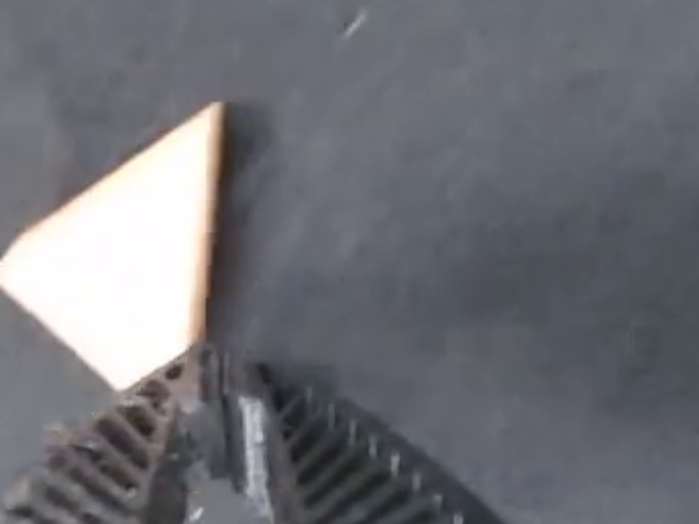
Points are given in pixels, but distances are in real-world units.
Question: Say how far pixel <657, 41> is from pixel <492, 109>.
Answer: 1.8 centimeters

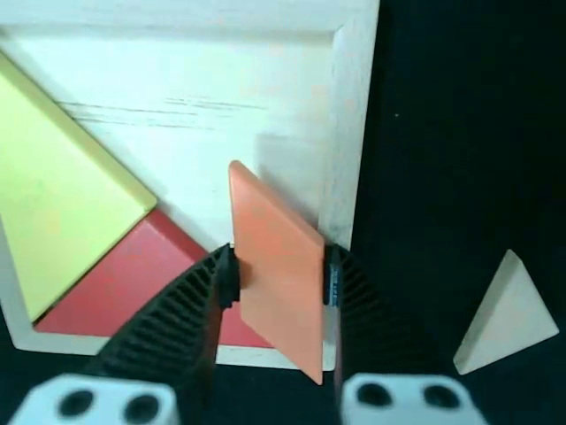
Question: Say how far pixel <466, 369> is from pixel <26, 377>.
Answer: 17.0 centimeters

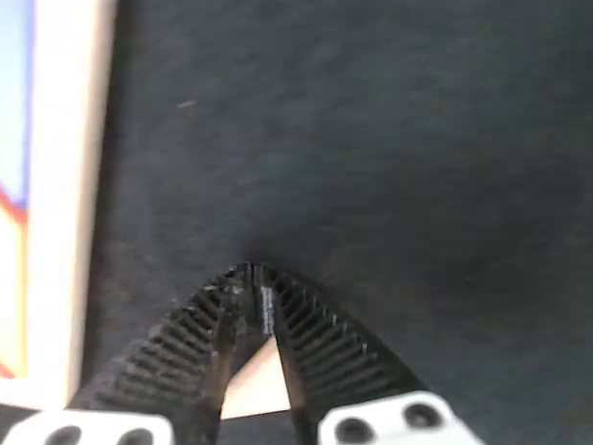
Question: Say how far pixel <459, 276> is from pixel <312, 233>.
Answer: 4.1 centimeters

